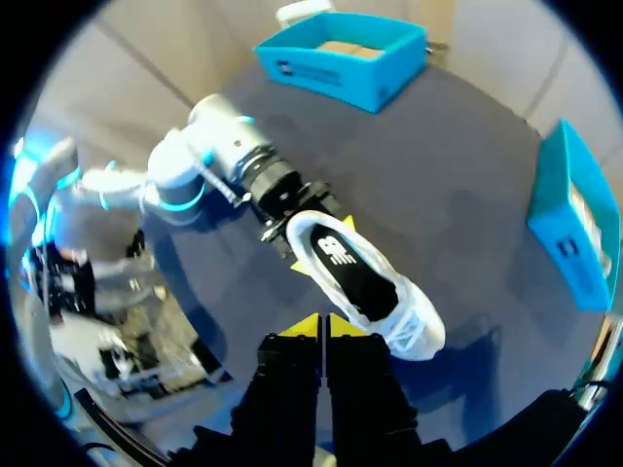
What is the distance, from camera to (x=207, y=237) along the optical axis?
41.2cm

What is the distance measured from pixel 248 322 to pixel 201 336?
147 millimetres

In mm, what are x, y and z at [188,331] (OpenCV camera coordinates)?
(-1109, 747, 1274)

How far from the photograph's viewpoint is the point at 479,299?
0.276 metres

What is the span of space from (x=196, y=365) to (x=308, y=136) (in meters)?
1.792

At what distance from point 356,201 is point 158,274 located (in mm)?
1910

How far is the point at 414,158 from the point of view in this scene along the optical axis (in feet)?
1.139

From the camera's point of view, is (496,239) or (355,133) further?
(355,133)

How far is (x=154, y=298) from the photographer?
1348 mm

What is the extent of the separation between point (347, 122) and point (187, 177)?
33.5cm

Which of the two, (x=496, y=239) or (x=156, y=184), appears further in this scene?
(x=496, y=239)

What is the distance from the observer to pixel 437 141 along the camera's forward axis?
342 mm

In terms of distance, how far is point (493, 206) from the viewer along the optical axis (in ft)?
0.971

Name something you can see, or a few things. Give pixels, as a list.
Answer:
- shoe (364, 286)

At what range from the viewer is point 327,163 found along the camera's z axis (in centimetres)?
38.1

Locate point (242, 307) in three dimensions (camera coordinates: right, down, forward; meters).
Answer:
(-0.160, 0.134, 0.362)

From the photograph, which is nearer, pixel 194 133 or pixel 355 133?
pixel 194 133

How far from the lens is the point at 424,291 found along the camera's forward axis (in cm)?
30.3
